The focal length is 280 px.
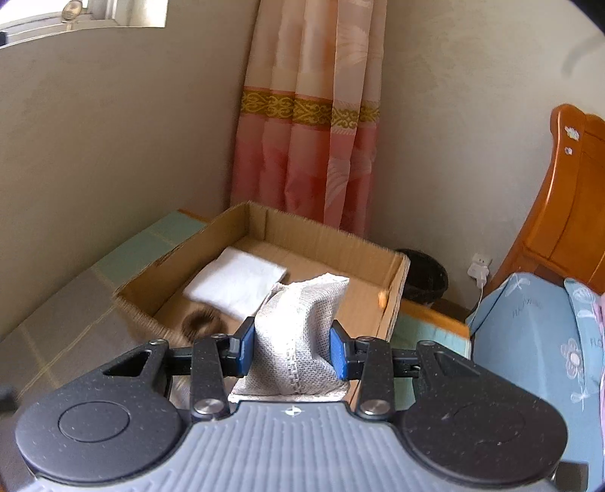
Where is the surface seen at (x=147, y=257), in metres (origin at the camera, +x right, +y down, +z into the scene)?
(-0.231, -0.004, 0.400)

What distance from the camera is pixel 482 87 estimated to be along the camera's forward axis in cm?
64.1

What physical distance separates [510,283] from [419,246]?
414 millimetres

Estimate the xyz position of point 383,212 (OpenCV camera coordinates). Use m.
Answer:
(0.347, -0.183, 1.045)

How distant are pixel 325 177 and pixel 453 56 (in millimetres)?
645

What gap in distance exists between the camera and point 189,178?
570 mm

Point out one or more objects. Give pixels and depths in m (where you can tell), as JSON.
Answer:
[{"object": "folded white cloth", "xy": [235, 284], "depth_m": 0.345}, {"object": "cardboard box", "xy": [393, 299]}, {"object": "grey mesh pouch", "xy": [299, 333]}]

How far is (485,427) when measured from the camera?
0.136ft

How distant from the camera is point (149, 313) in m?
0.293

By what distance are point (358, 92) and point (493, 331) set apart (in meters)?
0.815

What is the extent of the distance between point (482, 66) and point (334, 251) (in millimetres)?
862

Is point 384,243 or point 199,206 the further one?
point 384,243

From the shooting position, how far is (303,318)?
0.393ft

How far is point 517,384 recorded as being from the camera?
0.482m

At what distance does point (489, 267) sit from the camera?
960mm

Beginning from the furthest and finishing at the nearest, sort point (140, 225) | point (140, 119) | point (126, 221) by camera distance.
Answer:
point (140, 225) → point (126, 221) → point (140, 119)

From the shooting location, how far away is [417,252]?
1.049m

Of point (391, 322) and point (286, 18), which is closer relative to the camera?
point (391, 322)
